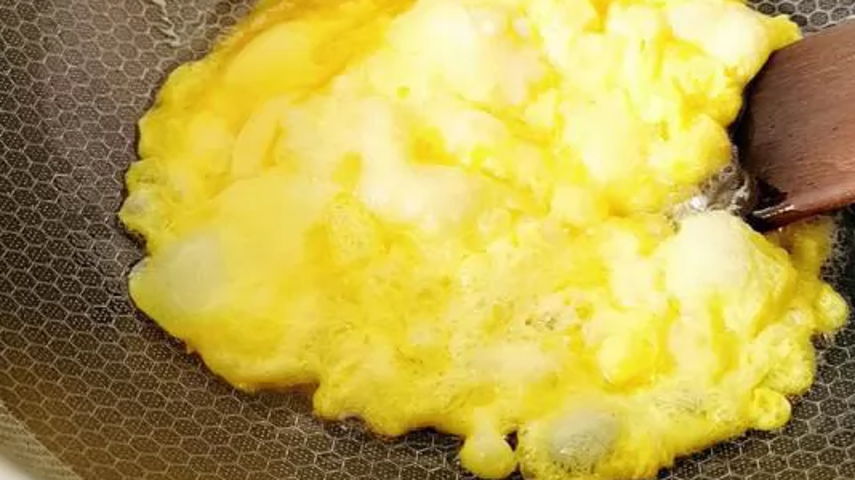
Compute the norm of the vector from the surface at (593, 64) to the scrambled egg @ (485, 199).
A) 58 millimetres B) 109 millimetres
A)
Compute the depth of the surface at (593, 64) in camera coordinates.
A) 516 millimetres B) 354 millimetres
A)
distance camera the surface at (638, 464)
A) 878 millimetres B) 238 millimetres C) 457 millimetres
C)
I need the actual distance from the surface at (842, 61) to the surface at (441, 272), not the on-screen one.
A) 218 millimetres B) 135 millimetres C) 570 millimetres D) 353 millimetres
B)
Is distance camera to the scrambled egg @ (485, 199) smaller than 260 millimetres?
A) No B) Yes
A)
Does the surface at (842, 61) sit beyond the 770 millimetres mark from the camera?
A) Yes B) No
B)
Give me the range from the camera to the surface at (441, 272).
A) 233 millimetres B) 162 millimetres C) 335 millimetres D) 483 millimetres
D)
